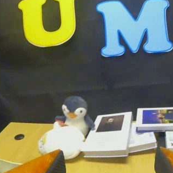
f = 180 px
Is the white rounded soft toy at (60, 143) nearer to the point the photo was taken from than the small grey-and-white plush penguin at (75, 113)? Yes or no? Yes
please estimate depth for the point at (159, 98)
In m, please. ~0.864 meters
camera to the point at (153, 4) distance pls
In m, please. ~0.719 meters
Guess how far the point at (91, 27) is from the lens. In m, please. ~0.815 meters
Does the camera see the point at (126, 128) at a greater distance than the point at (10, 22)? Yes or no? No
